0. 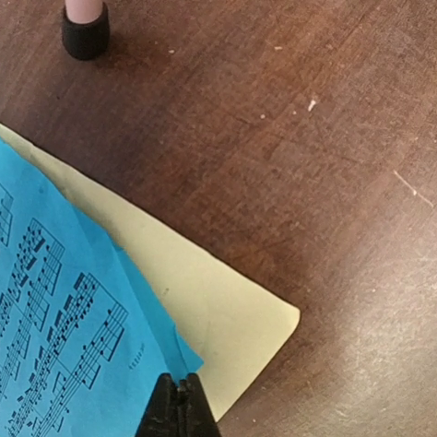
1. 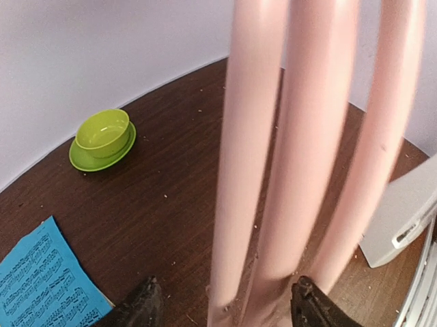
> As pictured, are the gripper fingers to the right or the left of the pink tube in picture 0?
right
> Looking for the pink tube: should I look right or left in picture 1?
right
